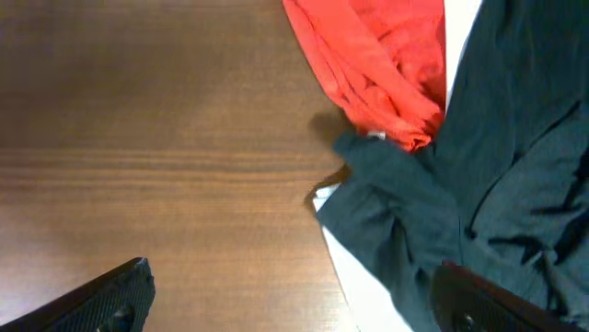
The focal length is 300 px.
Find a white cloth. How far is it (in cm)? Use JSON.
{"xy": [368, 286], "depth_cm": 26.5}
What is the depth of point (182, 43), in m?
0.294
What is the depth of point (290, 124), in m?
0.291
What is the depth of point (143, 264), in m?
0.090
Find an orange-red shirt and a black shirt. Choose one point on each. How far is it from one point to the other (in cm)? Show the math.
Orange-red shirt: at (377, 65), depth ≈ 27.0 cm
Black shirt: at (498, 138), depth ≈ 27.1 cm
Gap in the image plane ≈ 13.0 cm
Depth gap = 27.1 - 27.0 = 0.1 cm
Straight-line distance = √(gap in the image plane² + depth gap²) = √(13.0² + 0.1²) = 13.0 cm
